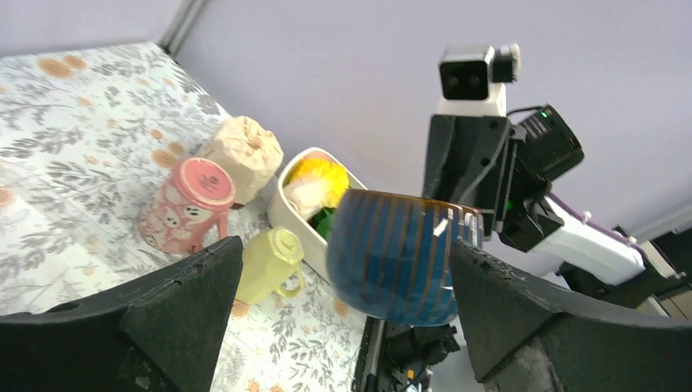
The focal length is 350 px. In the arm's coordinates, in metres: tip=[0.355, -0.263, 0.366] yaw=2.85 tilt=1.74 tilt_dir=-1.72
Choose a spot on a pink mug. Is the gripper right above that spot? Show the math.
Pink mug: pixel (191, 203)
Where the gripper would land: below the picture
Gap right in the picture ≈ -0.038 m
Gap up in the picture ≈ 0.228 m
Picture right, in the arm's axes = (cos(yaw), sin(yaw)) = (cos(2.85), sin(2.85)) = (-0.958, 0.287)
Picture up, in the arm's axes = (-sin(yaw), cos(yaw)) = (-0.287, -0.958)
Move = gap right · picture right + gap up · picture up = -0.038 · (-0.958, 0.287) + 0.228 · (-0.287, -0.958) = (-0.029, -0.229) m
Target = tip + move = (0.355, -0.263) + (-0.029, -0.229) = (0.326, -0.492) m
Distance to move = √((-0.029)² + (-0.229)²) = 0.231 m
Lined up (within 0.02 m)? 0.231 ≥ 0.02, so no
